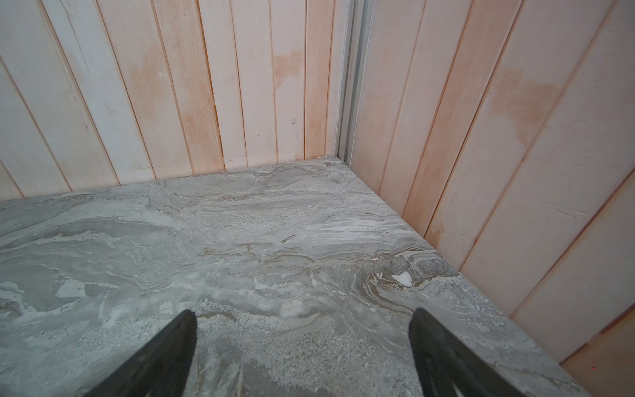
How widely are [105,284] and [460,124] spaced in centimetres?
46.7

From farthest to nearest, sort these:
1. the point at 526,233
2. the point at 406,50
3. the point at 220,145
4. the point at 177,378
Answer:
the point at 220,145 > the point at 406,50 > the point at 526,233 > the point at 177,378

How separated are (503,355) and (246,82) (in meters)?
0.49

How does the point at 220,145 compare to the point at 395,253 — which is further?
the point at 220,145

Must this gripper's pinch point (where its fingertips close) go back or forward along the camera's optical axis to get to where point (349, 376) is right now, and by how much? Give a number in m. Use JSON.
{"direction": "forward", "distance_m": 0.088}

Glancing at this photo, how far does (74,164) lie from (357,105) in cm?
55.1

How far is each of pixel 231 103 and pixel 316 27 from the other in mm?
205

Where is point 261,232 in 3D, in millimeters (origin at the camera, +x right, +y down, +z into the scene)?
(-67, 49, 324)

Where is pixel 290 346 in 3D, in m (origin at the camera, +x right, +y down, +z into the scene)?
(-0.015, 0.127, 0.201)

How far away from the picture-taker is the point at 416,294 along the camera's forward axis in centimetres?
24.7

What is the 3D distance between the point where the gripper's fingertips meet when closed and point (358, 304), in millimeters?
160

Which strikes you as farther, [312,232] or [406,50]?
[406,50]

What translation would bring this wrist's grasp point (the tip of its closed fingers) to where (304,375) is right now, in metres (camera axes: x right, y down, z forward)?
(-0.003, 0.087, 0.088)

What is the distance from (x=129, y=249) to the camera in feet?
0.96

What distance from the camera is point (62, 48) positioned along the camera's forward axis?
12.89 inches

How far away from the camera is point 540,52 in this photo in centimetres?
21.3

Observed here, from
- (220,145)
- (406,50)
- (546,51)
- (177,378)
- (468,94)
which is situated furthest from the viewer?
(220,145)

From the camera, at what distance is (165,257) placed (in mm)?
283

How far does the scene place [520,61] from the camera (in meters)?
0.23

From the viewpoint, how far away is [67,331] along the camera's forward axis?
20.7 centimetres

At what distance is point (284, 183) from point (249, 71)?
0.665 ft

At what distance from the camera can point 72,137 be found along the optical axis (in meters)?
0.38

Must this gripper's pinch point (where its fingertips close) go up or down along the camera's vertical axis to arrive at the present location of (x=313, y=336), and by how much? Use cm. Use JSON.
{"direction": "down", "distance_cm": 7.2}

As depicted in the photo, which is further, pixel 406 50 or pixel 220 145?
pixel 220 145

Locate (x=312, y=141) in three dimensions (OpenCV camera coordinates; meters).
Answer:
(0.011, -0.119, 0.512)

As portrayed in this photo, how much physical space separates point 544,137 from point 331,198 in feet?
0.89

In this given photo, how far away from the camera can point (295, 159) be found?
1.709 ft
